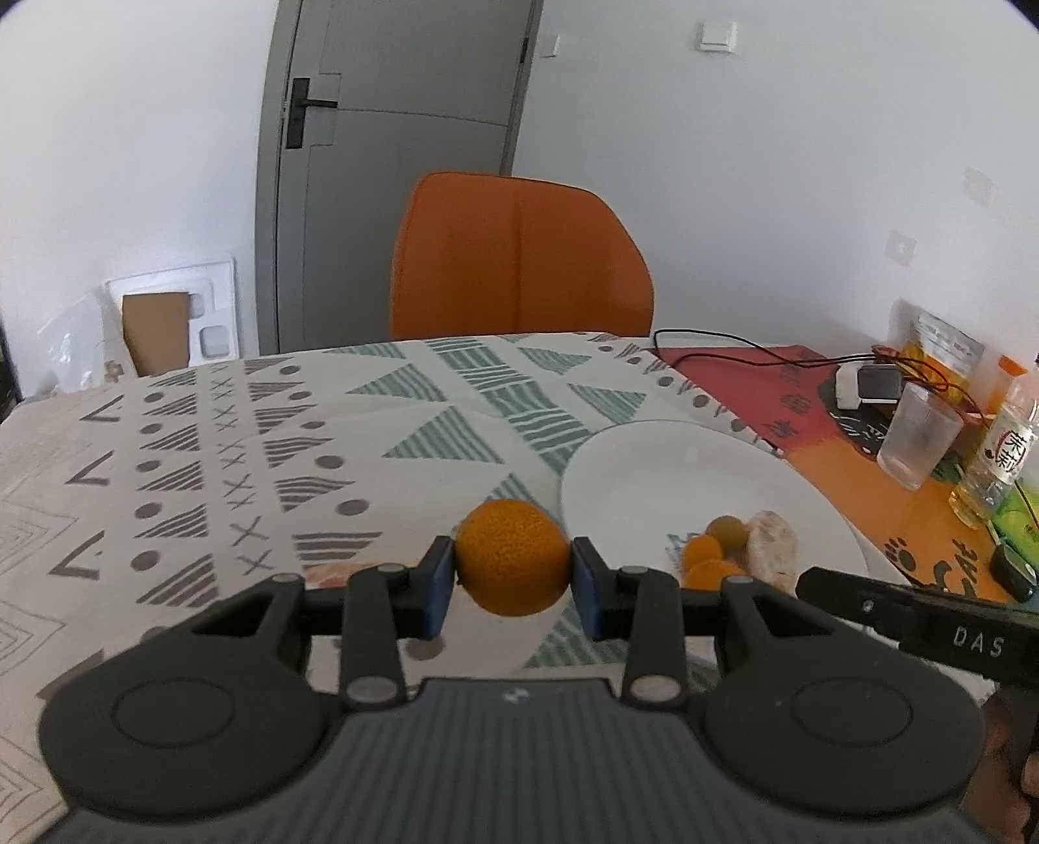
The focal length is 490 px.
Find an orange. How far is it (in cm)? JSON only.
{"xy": [511, 557], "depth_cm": 12.9}
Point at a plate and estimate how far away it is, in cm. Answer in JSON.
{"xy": [649, 467], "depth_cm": 31.6}
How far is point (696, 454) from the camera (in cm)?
32.9
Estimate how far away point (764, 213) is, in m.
0.812
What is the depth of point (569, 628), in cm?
22.4
